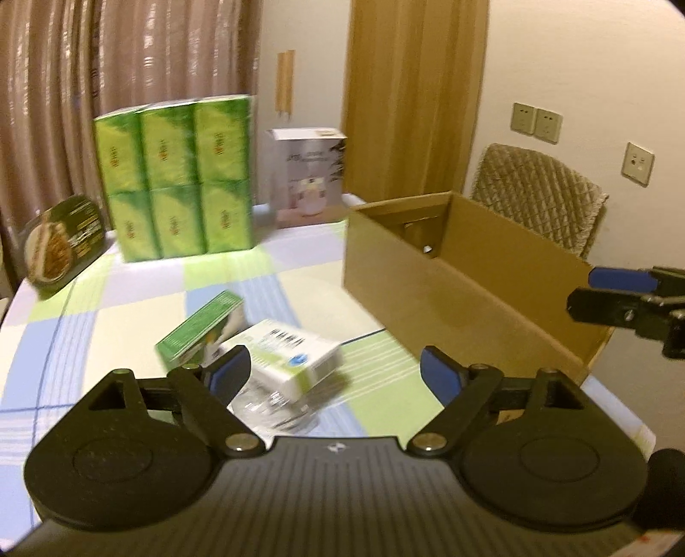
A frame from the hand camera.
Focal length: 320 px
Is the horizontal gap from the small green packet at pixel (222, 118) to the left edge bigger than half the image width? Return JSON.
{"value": "no"}
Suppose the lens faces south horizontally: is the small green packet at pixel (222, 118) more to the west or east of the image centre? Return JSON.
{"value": "east"}
